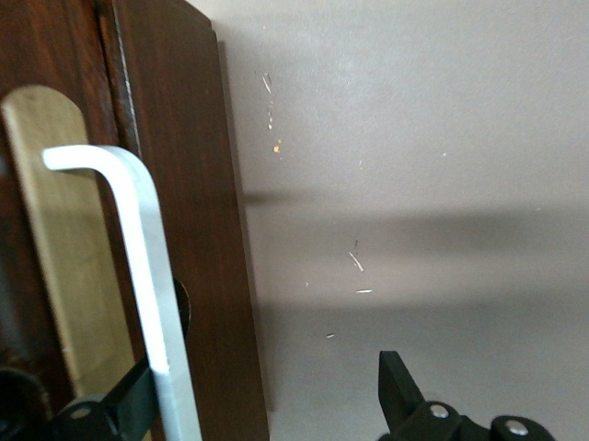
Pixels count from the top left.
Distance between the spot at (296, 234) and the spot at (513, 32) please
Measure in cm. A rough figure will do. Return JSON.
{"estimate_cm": 19}

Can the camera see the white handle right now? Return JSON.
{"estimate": true}

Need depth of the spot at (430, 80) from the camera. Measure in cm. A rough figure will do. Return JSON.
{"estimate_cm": 23}

